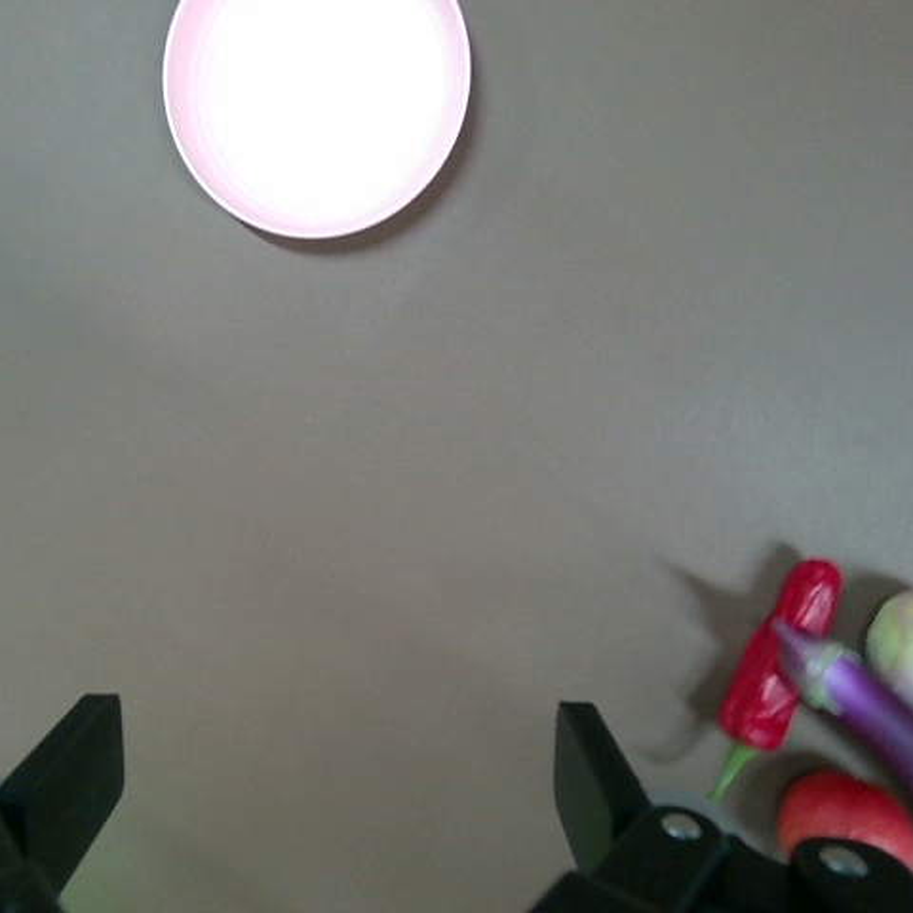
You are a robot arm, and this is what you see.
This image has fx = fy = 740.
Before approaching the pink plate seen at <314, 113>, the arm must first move 1 inch to the left and 10 inches up.
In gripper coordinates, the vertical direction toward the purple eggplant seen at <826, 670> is down.
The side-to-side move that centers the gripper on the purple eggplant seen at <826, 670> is 11 inches to the right.
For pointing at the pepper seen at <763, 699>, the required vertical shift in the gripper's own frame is down.
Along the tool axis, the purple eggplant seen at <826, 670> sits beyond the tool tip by 10 inches.
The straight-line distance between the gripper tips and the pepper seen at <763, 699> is 16 inches.
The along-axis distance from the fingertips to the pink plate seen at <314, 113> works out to 13 inches.
